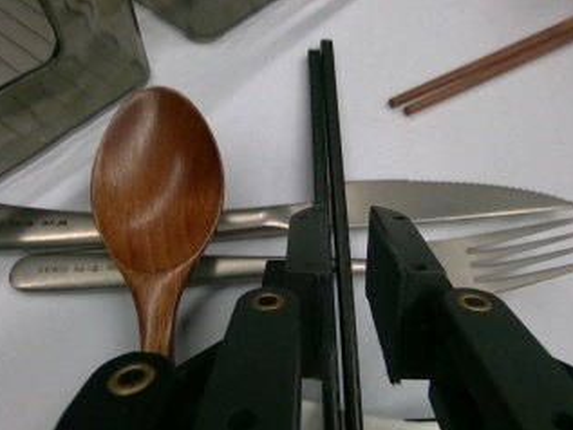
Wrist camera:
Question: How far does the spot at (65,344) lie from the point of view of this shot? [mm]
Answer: 125

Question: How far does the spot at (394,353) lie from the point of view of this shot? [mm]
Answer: 76

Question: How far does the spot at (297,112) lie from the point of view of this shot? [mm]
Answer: 178

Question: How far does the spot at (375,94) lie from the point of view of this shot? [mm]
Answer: 188

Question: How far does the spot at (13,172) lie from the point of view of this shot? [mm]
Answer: 152

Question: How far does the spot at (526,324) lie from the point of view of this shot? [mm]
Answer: 136

